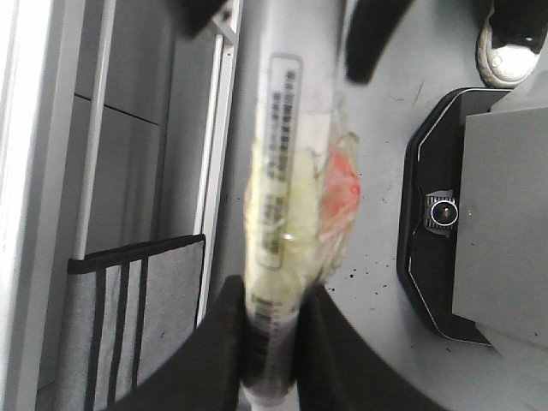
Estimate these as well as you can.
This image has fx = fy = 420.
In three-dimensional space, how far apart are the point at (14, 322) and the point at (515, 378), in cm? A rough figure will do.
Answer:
~103cm.
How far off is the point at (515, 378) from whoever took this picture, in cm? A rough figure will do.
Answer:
~94cm.
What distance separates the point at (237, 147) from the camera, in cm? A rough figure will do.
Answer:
~106cm.
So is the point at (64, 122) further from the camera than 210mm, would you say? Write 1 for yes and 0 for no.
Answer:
1
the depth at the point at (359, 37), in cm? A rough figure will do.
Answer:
~8cm.
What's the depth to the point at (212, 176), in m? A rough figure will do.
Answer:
~0.64m.
